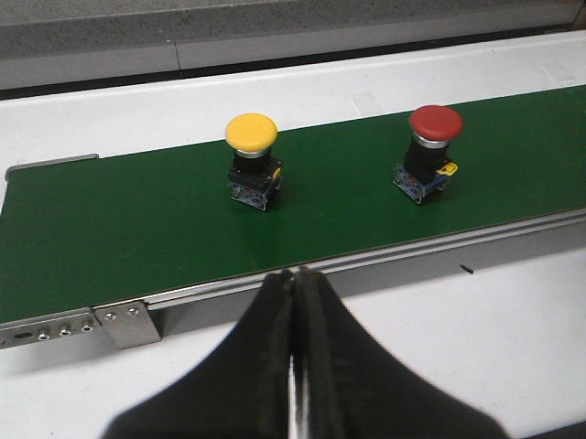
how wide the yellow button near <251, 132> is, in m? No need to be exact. 0.04 m wide.
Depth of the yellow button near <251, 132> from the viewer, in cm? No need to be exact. 32 cm.
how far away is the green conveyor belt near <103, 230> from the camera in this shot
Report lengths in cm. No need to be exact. Depth: 36 cm.
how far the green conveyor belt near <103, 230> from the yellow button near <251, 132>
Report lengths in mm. Roughly 145 mm.
